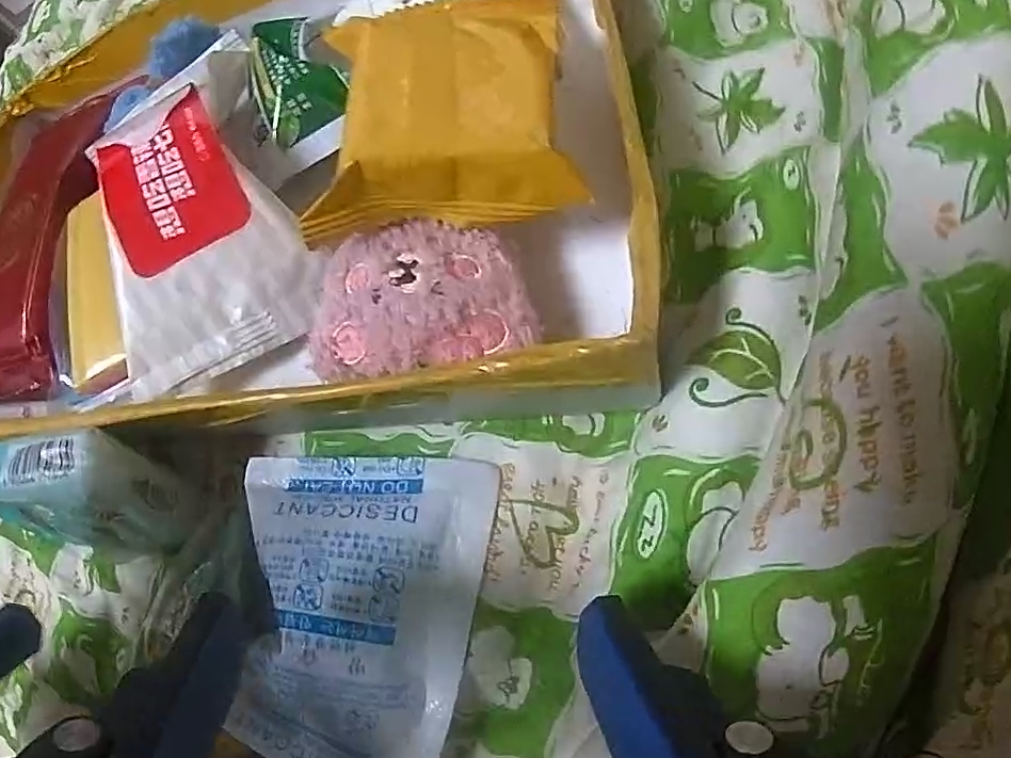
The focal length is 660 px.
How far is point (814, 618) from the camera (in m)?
0.090
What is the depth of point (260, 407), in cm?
14.4
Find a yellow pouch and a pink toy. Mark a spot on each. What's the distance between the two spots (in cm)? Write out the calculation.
Yellow pouch: at (450, 99), depth ≈ 13.4 cm
Pink toy: at (420, 292), depth ≈ 14.7 cm
Difference across the image ≈ 4.4 cm
Depth difference = 14.7 - 13.4 = 1.3 cm
Distance = sqrt(difference across the image^2 + depth difference^2) = sqrt(4.4^2 + 1.3^2) = 4.6 cm
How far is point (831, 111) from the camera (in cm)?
13.1
